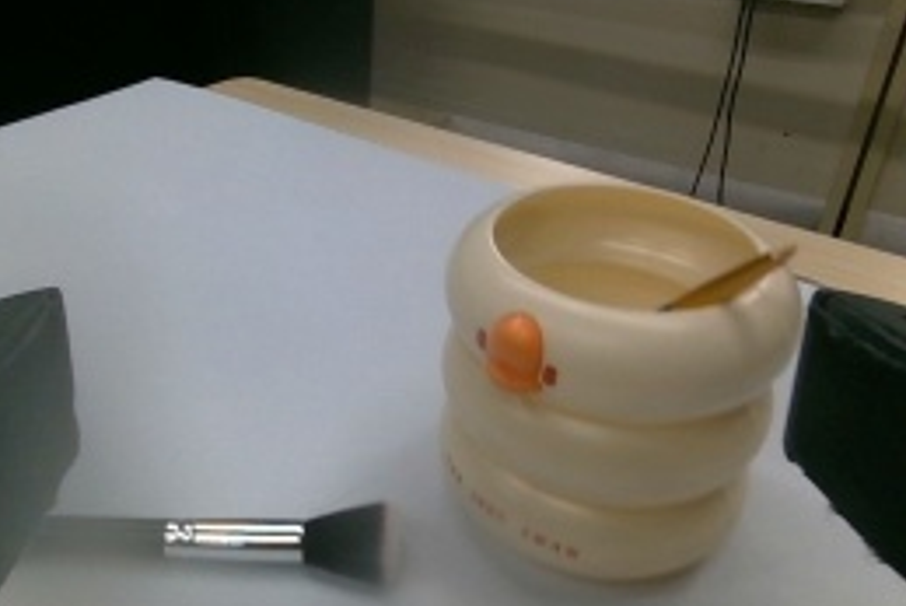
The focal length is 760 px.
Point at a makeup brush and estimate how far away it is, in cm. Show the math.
Pixel: (341, 541)
Endpoints: (68, 544), (397, 544)
Apparent size = 397 - 68 = 329 px
Actual size ≈ 11.2 cm
Distance = focal length * actual size / apparent size = 760 * 11.2 / 329 = 25.9 cm
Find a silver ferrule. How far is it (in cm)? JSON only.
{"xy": [197, 537], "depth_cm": 24.6}
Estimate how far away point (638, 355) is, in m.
0.190
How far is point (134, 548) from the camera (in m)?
0.253
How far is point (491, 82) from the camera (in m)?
1.707
